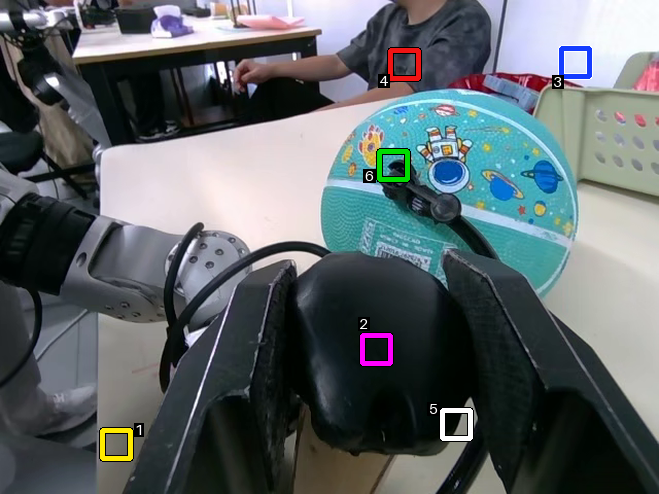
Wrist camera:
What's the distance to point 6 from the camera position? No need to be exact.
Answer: 22 cm.
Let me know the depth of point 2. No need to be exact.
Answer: 7 cm.
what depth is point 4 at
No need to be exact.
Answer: 112 cm.
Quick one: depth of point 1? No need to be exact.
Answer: 23 cm.
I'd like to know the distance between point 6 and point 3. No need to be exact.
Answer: 74 cm.
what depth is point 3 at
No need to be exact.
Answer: 74 cm.
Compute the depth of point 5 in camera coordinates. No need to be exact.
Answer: 7 cm.
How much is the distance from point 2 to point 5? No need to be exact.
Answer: 2 cm.
